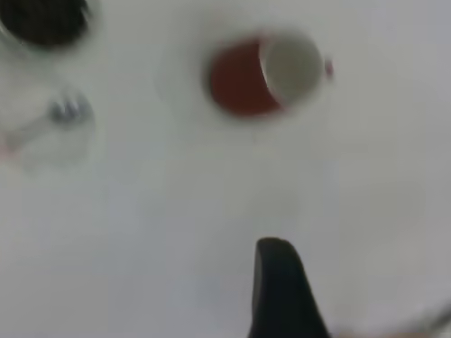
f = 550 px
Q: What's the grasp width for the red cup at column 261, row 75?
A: Looks like 7.4 cm.
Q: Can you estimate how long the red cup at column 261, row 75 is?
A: close to 11.3 cm
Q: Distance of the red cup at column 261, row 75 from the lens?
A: The red cup at column 261, row 75 sits about 49.7 cm away.
